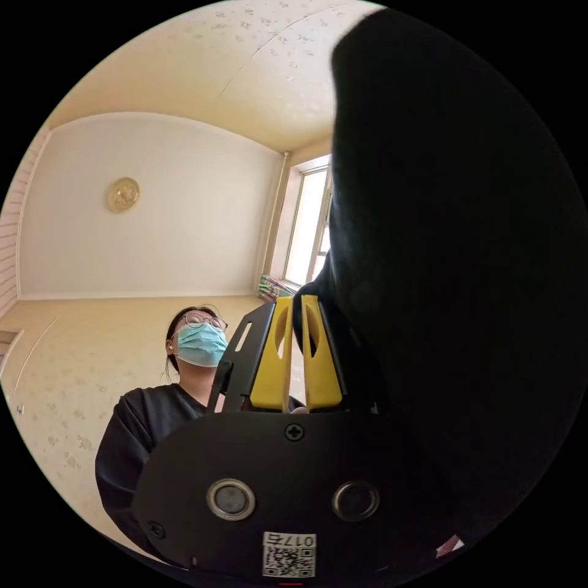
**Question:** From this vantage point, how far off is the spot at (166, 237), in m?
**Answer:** Roughly 1.743 metres from the viewpoint.

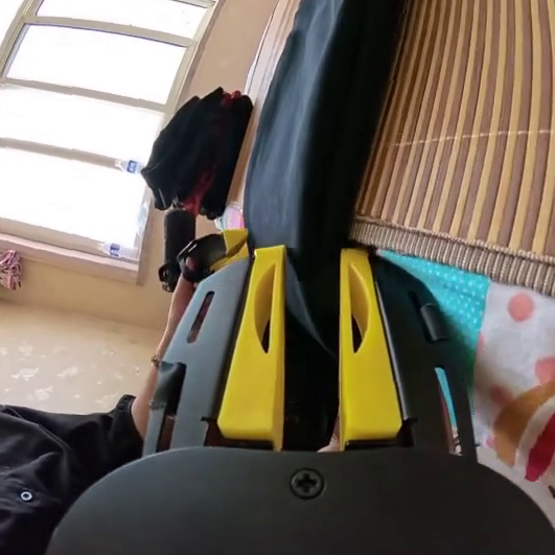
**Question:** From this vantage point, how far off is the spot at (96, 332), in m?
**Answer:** Roughly 1.369 metres from the viewpoint.

